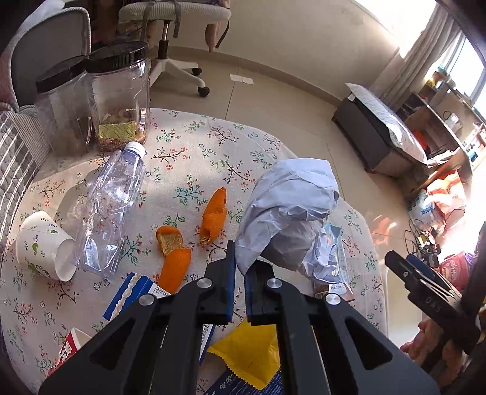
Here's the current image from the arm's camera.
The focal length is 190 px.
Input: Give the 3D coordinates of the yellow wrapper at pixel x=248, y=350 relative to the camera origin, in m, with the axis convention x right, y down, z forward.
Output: (0.009, 0.139, 0.134)
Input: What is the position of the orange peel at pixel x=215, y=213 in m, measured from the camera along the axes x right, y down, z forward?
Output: (-0.029, 0.014, 0.221)
